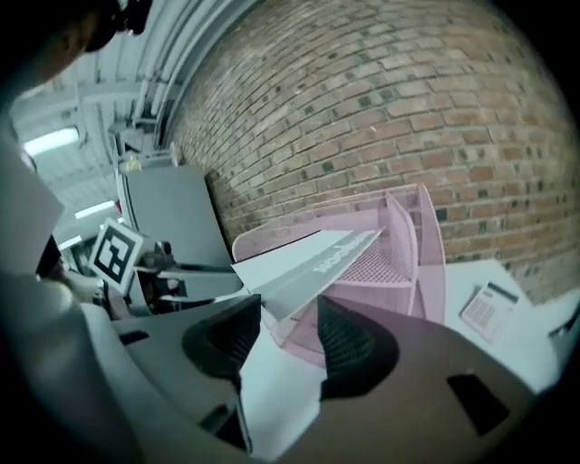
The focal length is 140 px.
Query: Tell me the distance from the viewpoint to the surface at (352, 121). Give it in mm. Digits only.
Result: 356
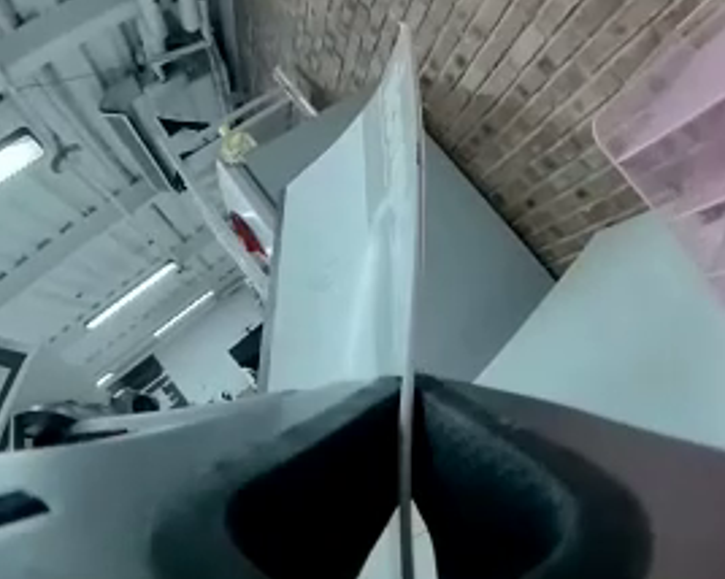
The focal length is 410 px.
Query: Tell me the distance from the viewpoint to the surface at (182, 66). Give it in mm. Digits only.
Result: 1849
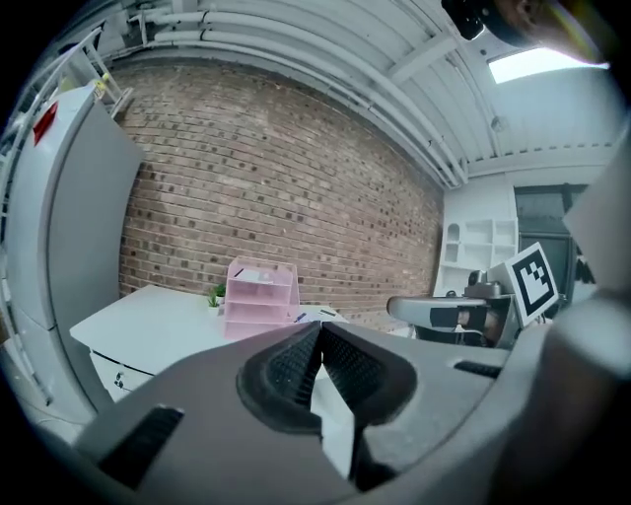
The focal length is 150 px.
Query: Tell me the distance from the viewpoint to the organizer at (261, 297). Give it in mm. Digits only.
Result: 506
